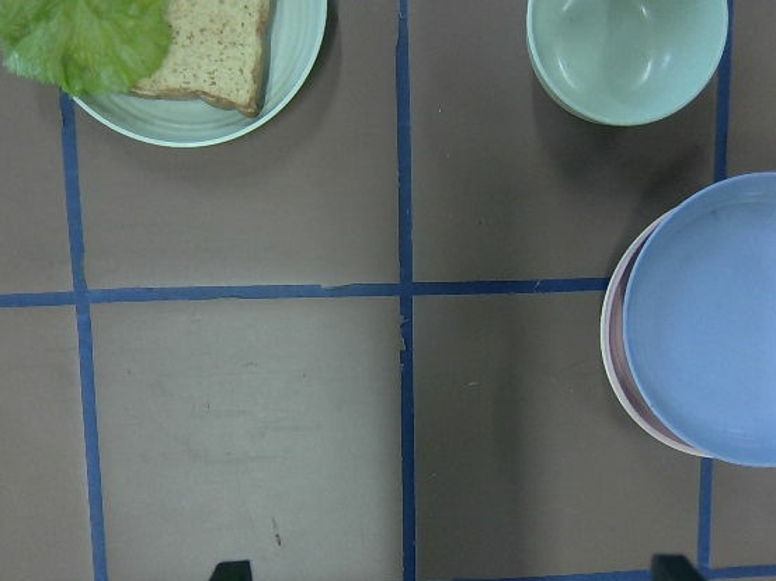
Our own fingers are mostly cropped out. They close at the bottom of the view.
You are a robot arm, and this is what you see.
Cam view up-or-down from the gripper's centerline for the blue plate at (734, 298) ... Up
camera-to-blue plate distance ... 0.501m
